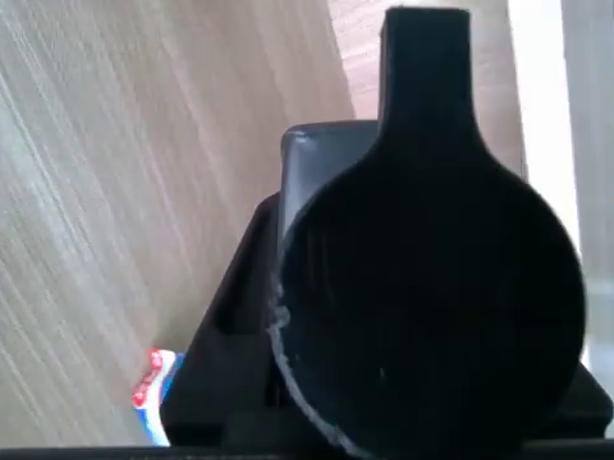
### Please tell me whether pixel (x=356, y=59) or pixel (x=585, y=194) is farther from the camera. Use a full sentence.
Between pixel (x=356, y=59) and pixel (x=585, y=194), the object deeper in the scene is pixel (x=356, y=59).

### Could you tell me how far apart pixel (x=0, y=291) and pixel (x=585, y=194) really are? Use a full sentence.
In the real scene, pixel (x=0, y=291) and pixel (x=585, y=194) are separated by 38.0 cm, point to point.

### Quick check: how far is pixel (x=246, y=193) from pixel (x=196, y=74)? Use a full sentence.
The actual distance between pixel (x=246, y=193) and pixel (x=196, y=74) is close to 11.3 cm.

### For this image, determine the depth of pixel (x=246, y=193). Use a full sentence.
The range from the camera to pixel (x=246, y=193) is 40.1 cm.

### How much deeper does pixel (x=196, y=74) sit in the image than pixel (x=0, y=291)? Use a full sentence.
The front-to-back separation from pixel (x=0, y=291) back to pixel (x=196, y=74) is 9.1 cm.

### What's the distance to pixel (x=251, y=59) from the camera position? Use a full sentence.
Pixel (x=251, y=59) sits 40.0 cm from the camera.

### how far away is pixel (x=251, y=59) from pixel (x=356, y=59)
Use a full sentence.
A string stretched from pixel (x=356, y=59) to pixel (x=251, y=59) would measure 14.8 cm.

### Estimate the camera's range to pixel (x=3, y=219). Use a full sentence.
The distance from the camera to pixel (x=3, y=219) is 26.8 cm.

